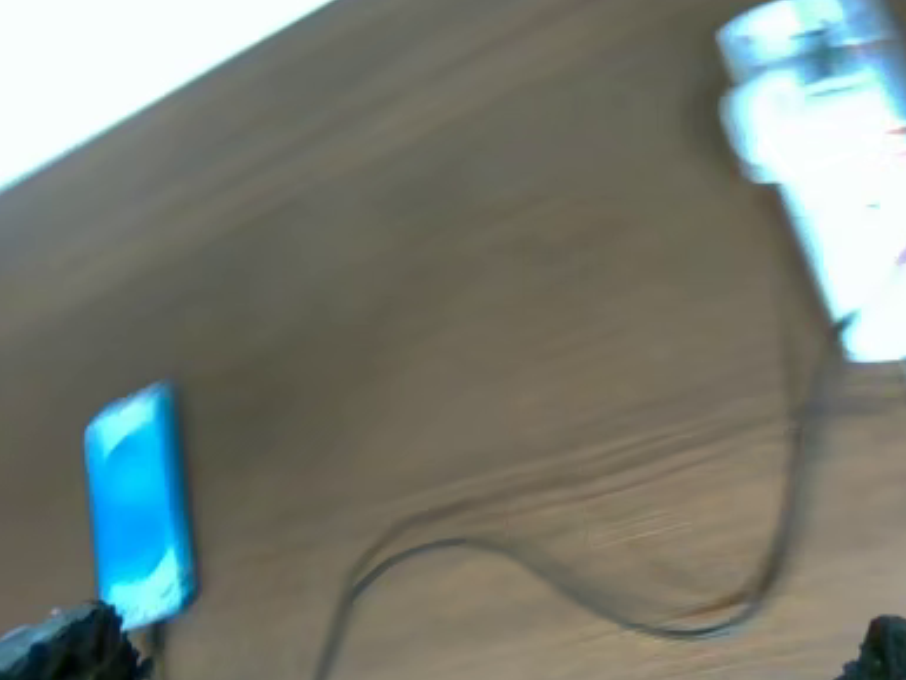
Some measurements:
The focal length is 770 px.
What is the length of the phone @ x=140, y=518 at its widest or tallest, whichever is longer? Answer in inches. 6.3 in
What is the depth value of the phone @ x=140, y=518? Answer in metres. 0.530 m
